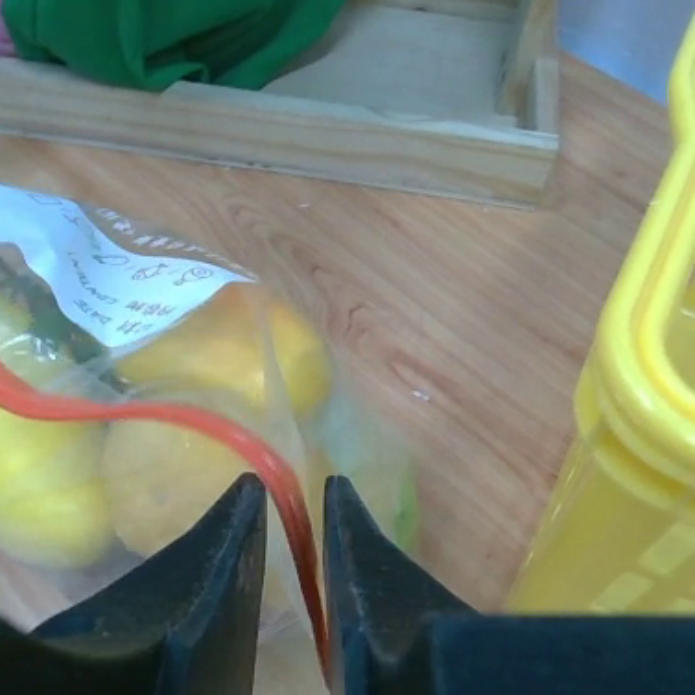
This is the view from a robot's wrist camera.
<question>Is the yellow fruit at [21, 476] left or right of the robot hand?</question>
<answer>Left.</answer>
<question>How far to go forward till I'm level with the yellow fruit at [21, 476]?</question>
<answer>Around 30 millimeters.</answer>
